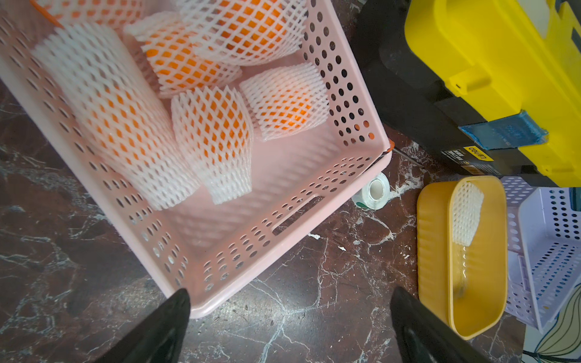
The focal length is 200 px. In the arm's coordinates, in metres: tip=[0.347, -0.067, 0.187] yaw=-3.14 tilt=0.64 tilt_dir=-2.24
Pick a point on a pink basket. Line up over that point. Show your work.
Pink basket: pixel (283, 233)
Where the gripper would land: (232, 228)
Gap right in the picture ~ 0.036 m
Gap up in the picture ~ 0.006 m, after correcting for the viewing angle (in raw pixels, the point is below the landing spot)
Picture right, in the arm's axes = (cos(yaw), sin(yaw)) = (cos(-3.14), sin(-3.14)) = (-1.000, -0.002)
Picture up, in the arm's axes = (-sin(yaw), cos(yaw)) = (0.002, -1.000)
Move = gap right * picture right + gap up * picture up = 0.036 * (-1.000, -0.002) + 0.006 * (0.002, -1.000) = (-0.036, -0.006) m
New position = tip + move = (0.347, -0.067) + (-0.036, -0.006) = (0.311, -0.073) m
Distance to move = sqrt((-0.036)**2 + (-0.006)**2) = 0.036 m
Lined up to begin with (within 0.02 m)? 0.036 >= 0.02, so no
